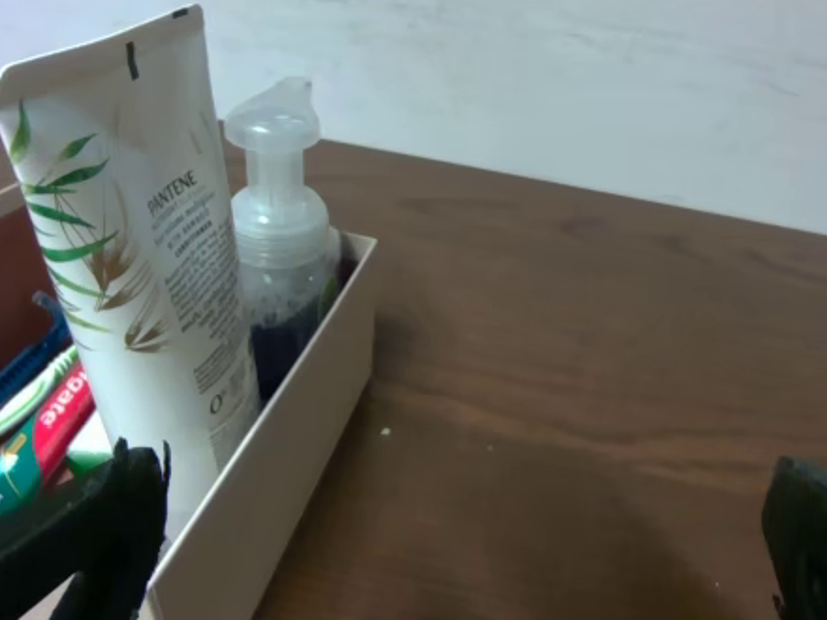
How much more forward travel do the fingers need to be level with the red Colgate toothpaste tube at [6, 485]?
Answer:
about 5in
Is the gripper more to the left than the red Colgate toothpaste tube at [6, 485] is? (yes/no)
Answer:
no
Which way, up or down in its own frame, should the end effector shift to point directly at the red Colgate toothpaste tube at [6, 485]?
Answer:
down
